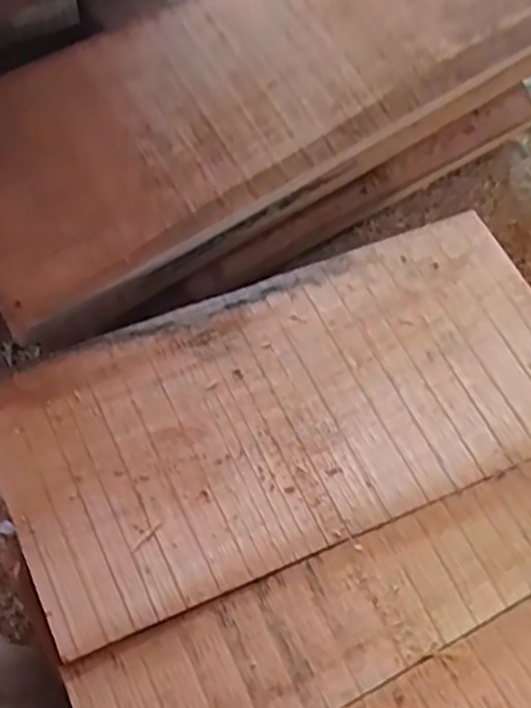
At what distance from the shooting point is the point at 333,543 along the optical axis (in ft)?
1.797

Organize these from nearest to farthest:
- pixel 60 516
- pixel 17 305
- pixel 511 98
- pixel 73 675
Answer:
1. pixel 73 675
2. pixel 60 516
3. pixel 17 305
4. pixel 511 98

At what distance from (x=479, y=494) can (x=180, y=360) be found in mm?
277

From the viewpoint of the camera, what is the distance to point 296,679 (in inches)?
19.38

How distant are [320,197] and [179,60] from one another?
0.195 m

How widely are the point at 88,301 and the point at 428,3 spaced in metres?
0.495

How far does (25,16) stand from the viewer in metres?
0.773

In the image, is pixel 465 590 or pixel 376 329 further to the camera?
pixel 376 329

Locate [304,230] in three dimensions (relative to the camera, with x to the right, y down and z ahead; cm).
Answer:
(4.1, -13.0, 80.4)

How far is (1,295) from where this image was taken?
0.663 meters

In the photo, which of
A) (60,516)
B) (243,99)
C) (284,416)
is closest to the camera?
(60,516)

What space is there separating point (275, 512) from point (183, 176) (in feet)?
1.167

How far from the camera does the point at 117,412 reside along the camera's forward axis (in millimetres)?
588

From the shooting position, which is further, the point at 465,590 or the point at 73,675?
the point at 465,590

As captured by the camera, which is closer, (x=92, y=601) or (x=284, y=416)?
(x=92, y=601)

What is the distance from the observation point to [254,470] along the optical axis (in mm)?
571

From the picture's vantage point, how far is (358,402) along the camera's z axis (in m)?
0.614

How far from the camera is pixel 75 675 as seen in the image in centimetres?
47.9

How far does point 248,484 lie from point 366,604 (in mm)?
132

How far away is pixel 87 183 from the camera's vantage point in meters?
0.707

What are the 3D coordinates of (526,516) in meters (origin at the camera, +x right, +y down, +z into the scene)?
(0.214, 0.135, 0.579)

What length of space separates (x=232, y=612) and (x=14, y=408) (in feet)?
0.813

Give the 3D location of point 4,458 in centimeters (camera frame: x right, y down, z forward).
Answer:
(-21.1, 8.5, 55.6)
